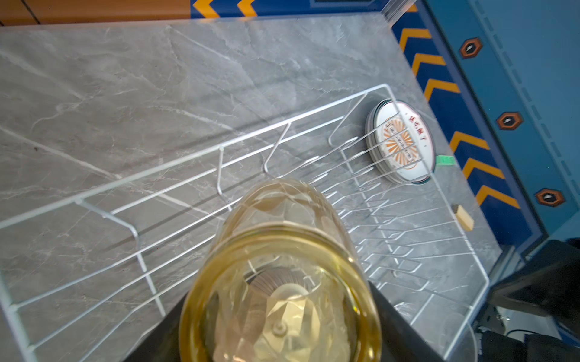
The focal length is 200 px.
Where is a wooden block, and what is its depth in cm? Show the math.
Location: (464, 218)
Endpoints: (455, 204), (472, 230)
Apparent size = √((472 − 455)² + (230 − 204)²) = 31 px
Actual size ≈ 7.2 cm
Depth = focal length × actual size ÷ apparent size = 200 × 7.2 ÷ 31 = 46.5 cm
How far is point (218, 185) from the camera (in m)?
0.296
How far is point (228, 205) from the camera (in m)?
0.295
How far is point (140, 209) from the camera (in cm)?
25.6
